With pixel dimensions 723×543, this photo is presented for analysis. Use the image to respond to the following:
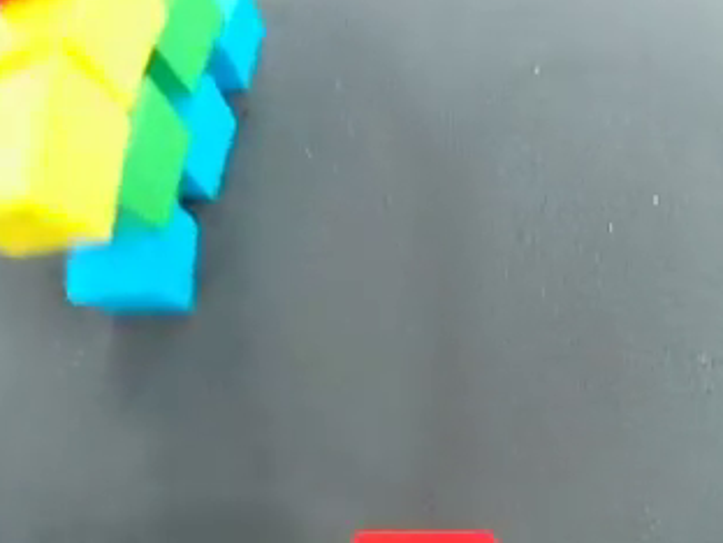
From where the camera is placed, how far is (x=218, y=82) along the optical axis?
0.519ft

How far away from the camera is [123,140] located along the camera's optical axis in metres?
0.097

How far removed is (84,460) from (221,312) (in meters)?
0.075

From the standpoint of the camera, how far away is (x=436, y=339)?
5.73 inches

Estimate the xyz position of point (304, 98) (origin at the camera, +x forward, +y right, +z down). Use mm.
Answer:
(166, -21, -62)

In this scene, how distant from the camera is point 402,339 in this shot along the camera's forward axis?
0.480 feet

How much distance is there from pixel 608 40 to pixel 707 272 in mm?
102

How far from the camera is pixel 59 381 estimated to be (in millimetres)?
152

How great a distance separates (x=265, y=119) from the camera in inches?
6.51

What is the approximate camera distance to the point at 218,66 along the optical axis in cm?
15.0

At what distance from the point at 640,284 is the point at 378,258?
88 millimetres

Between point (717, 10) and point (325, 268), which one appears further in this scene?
point (717, 10)

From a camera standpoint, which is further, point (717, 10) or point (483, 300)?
point (717, 10)

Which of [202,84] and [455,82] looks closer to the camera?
[202,84]

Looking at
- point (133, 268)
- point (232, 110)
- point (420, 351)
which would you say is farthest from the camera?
point (232, 110)

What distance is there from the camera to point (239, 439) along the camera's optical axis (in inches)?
5.64

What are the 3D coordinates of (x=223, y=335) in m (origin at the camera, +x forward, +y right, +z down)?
(0.150, -0.044, 0.019)

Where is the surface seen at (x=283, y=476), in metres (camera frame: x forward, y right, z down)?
(0.140, -0.025, 0.062)

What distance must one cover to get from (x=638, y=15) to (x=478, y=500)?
210 mm

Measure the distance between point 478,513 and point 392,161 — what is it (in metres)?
0.116

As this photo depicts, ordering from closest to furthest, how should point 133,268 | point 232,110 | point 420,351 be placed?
point 133,268, point 420,351, point 232,110

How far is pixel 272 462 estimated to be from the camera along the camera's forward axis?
141mm

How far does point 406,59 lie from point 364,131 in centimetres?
3.4
